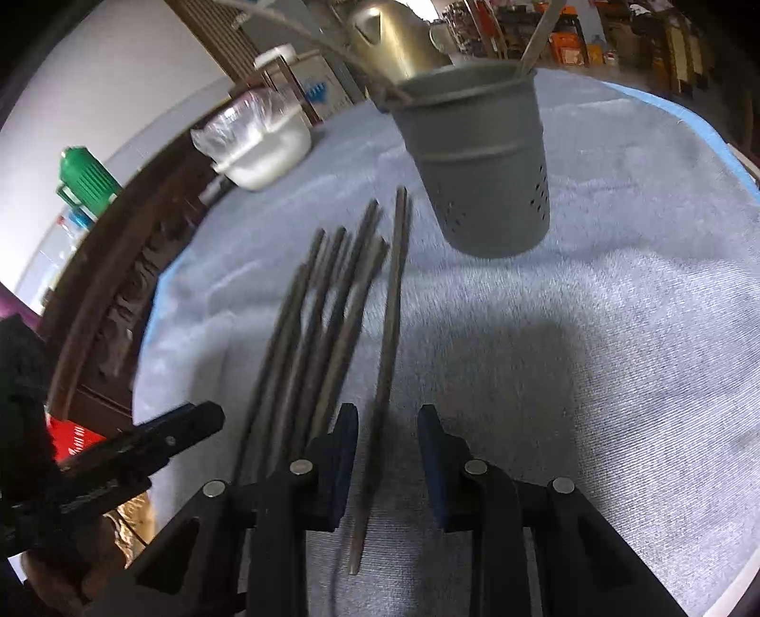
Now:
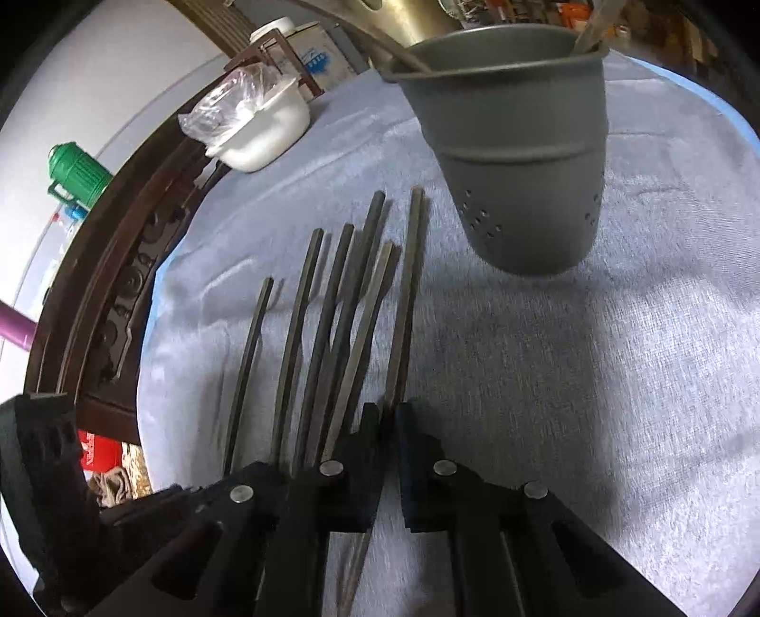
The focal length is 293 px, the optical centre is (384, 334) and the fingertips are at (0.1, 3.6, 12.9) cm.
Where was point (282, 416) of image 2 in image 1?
[277, 391]
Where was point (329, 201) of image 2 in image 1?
[329, 212]
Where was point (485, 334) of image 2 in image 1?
[457, 300]
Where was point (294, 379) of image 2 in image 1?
[292, 351]
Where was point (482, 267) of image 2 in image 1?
[455, 254]
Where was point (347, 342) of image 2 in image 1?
[341, 317]
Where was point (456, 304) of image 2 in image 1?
[433, 279]
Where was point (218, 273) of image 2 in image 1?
[223, 275]
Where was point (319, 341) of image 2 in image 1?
[314, 319]
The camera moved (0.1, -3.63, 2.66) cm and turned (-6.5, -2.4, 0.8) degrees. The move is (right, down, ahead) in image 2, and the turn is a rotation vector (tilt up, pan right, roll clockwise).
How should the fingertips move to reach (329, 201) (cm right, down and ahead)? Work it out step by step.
In image 1: (329, 212)
Lens distortion: small
With the camera's turn undone = (329, 212) rotated by (6.5, 2.4, -0.8) degrees = (337, 173)
Shift in y = 173 - 201 = -28 px
Pixels from centre = 173 - 334 = -161 px
Depth = (focal length * move down - pixels from centre * move ahead) / shift = (293 * (-3.63) - (-161) * 2.66) / (-28) = (-1063.59 - (-428.26)) / (-28) = -635.33 / (-28) = 22.7 cm
Right of the camera ~ -4.6 cm
Down from the camera ~ -11.3 cm
Offset = (right, down, depth) - fingertips = (-4.6, -11.3, 22.7) - (0.1, 3.6, 12.9) = (-4.7, -14.9, 9.8) cm
Would the fingertips close on that exact spot? no
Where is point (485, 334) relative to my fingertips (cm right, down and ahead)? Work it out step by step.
In image 1: (457, 300)
Lens distortion: small
With the camera's turn undone = (457, 300) rotated by (6.5, 2.4, -0.8) degrees = (471, 264)
Shift in y = 264 - 334 = -70 px
Pixels from centre = 264 - 334 = -70 px
Depth = (focal length * move down - pixels from centre * move ahead) / shift = (293 * (-3.63) - (-70) * 2.66) / (-70) = (-1063.59 - (-186.2)) / (-70) = -877.39 / (-70) = 12.5 cm
Right of the camera ~ 4.5 cm
Down from the camera ~ 0.0 cm
Offset = (right, down, depth) - fingertips = (4.5, 0.0, 12.5) - (0.1, 3.6, 12.9) = (4.4, -3.6, -0.4) cm
Would the fingertips close on that exact spot? no
